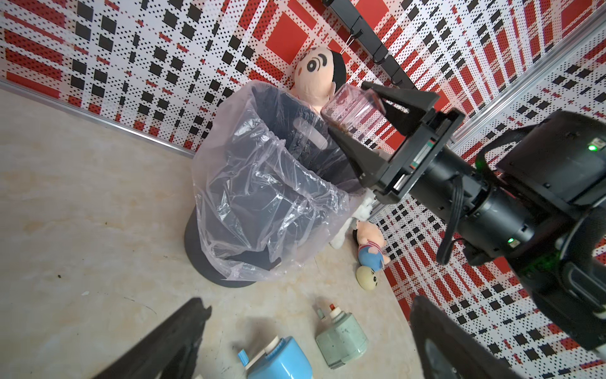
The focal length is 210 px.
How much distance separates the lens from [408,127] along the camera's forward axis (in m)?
0.247

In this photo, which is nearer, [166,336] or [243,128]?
[166,336]

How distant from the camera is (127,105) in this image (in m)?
0.484

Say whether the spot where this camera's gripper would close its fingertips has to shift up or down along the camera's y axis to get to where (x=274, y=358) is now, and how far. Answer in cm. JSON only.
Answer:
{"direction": "down", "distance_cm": 17.6}

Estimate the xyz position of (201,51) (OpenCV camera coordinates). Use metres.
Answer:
(-0.219, -0.267, 0.445)

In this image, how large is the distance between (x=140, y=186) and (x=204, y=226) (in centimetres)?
22.7

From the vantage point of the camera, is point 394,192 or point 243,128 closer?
point 394,192

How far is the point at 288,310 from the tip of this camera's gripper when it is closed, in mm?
401

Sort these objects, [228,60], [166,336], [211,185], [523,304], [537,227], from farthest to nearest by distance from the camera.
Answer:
[523,304], [228,60], [211,185], [537,227], [166,336]

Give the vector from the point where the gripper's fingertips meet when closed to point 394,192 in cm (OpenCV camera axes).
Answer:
(8.5, -4.6, 11.0)

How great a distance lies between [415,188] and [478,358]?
0.591 feet

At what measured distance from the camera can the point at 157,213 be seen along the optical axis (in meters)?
0.398

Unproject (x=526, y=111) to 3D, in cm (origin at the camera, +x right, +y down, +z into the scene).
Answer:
(70.7, -22.8, 68.1)

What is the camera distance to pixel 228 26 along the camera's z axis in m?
0.426

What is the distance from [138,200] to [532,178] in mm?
544

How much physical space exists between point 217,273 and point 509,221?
40.3 centimetres

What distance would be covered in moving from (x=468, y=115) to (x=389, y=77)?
394mm

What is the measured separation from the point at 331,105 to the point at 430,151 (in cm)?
11.5

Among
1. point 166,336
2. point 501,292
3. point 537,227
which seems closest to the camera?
point 166,336

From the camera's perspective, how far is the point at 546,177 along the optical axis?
17.5 cm

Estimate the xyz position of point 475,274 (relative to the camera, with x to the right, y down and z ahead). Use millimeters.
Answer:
(525, 255, 662)

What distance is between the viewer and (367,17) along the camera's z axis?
1.528 ft

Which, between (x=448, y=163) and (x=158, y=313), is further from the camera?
(x=158, y=313)

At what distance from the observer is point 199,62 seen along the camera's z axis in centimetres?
45.9

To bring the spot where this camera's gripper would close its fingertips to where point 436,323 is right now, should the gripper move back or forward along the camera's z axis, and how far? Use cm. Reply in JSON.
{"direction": "back", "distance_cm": 2.0}

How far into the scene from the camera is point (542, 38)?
610 mm

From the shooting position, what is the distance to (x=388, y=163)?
0.203 m
